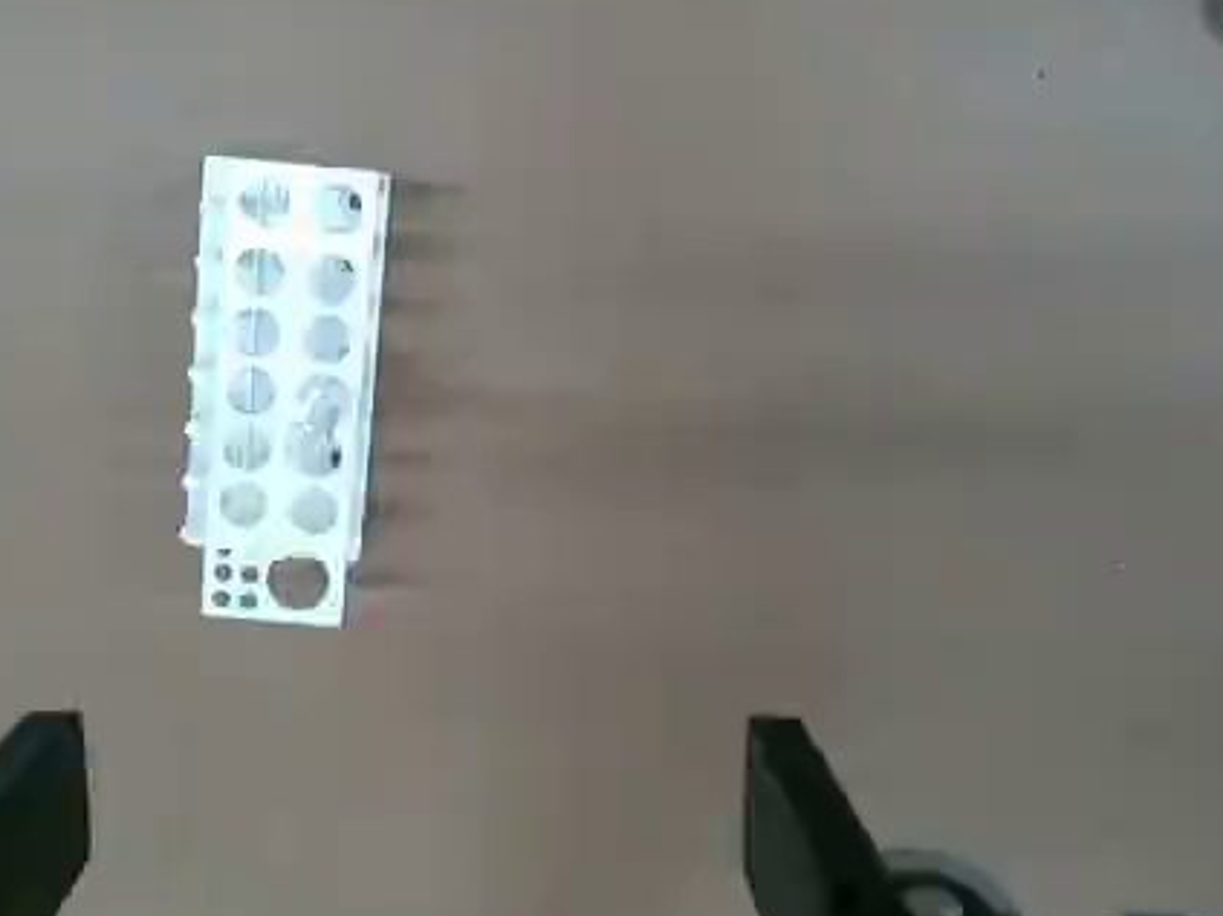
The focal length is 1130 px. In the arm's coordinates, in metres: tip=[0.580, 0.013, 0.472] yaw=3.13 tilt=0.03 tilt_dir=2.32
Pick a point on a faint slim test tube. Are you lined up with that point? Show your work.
Faint slim test tube: pixel (313, 423)
Going straight down, the gripper lands at: (461, 331)
Gap right in the picture ≈ -0.070 m
Gap up in the picture ≈ -0.032 m
Picture right, in the arm's axes = (cos(yaw), sin(yaw)) = (cos(3.13), sin(3.13)) = (-1.000, 0.012)
Picture up, in the arm's axes = (-sin(yaw), cos(yaw)) = (-0.012, -1.000)
Move = gap right × picture right + gap up × picture up = -0.070 × (-1.000, 0.012) + (-0.032) × (-0.012, -1.000) = (0.070, 0.031) m
New position = tip + move = (0.580, 0.013) + (0.070, 0.031) = (0.650, 0.044) m
Length of the move = √(0.070² + 0.031²) = 0.077 m
Lined up (within 0.02 m)? 0.077 ≥ 0.02, so no
